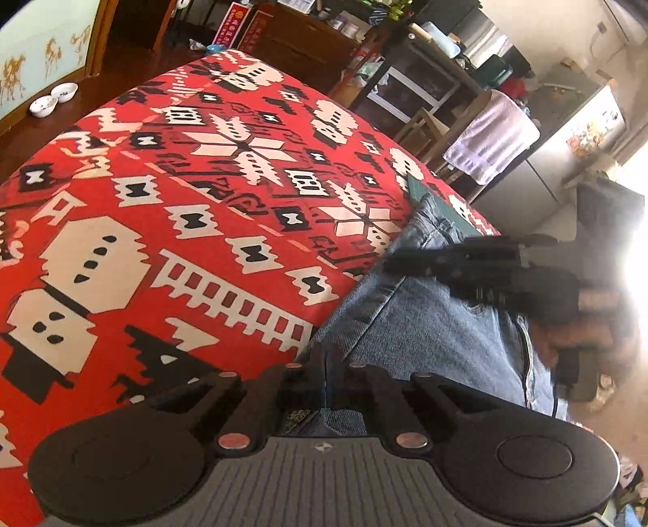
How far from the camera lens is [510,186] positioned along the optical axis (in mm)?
1577

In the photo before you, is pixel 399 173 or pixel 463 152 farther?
pixel 463 152

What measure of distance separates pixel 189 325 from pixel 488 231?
52.8 centimetres

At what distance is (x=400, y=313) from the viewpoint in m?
0.203

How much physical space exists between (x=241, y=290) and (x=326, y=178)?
0.157 metres

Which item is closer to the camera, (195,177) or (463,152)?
(195,177)

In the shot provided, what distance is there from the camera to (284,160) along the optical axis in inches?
9.98

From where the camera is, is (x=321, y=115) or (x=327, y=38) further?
(x=327, y=38)

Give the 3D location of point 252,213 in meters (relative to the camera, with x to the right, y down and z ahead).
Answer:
(-0.049, -0.048, 0.200)

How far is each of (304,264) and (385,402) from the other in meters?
0.136

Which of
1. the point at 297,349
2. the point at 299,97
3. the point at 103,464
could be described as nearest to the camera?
the point at 103,464

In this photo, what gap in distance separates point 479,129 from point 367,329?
3.639 ft

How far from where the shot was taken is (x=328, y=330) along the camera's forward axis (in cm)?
17.5

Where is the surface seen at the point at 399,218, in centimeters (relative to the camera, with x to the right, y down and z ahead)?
(8.2, -7.0, 31.2)

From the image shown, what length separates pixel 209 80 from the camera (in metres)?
0.263

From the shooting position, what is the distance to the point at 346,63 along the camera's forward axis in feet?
4.359

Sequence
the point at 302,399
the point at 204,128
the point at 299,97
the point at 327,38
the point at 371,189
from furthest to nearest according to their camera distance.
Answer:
1. the point at 327,38
2. the point at 299,97
3. the point at 371,189
4. the point at 204,128
5. the point at 302,399

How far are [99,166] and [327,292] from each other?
0.180 meters

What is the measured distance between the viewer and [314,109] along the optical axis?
0.352 meters

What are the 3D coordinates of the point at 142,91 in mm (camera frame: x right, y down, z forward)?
(-168, -177, 200)

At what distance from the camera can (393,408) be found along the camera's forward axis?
7.5 centimetres

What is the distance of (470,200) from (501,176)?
0.553m

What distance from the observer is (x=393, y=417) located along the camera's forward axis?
7.1cm
